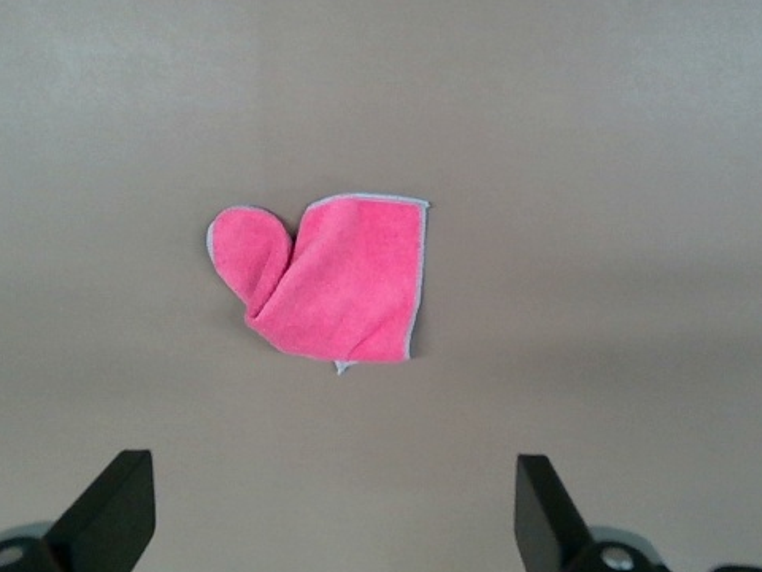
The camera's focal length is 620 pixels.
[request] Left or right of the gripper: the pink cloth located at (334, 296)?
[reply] Looks like left.
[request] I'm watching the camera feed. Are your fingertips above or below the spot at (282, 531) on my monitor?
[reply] In the shot, the fingertips are above the spot at (282, 531).
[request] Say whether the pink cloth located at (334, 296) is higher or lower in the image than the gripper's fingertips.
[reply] In the image, the pink cloth located at (334, 296) appears higher than the gripper's fingertips.
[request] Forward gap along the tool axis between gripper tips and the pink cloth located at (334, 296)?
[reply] Approximately 37.8 cm.
